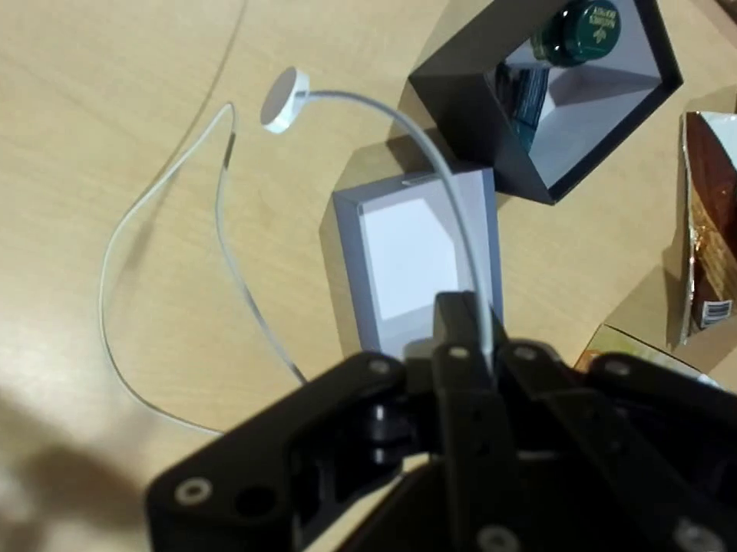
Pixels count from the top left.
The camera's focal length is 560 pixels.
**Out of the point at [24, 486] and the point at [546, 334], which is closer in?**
The point at [24, 486]

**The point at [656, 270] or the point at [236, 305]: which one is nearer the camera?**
The point at [236, 305]

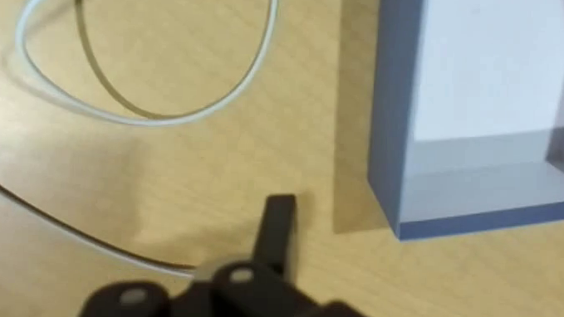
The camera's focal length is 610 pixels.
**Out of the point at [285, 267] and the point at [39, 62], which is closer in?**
The point at [285, 267]

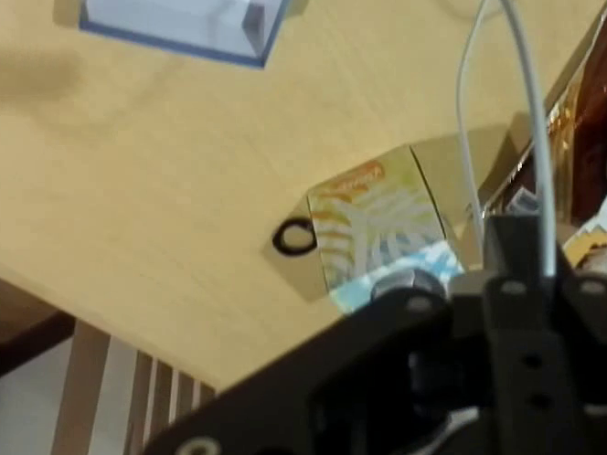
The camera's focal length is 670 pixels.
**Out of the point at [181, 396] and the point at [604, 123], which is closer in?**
The point at [604, 123]

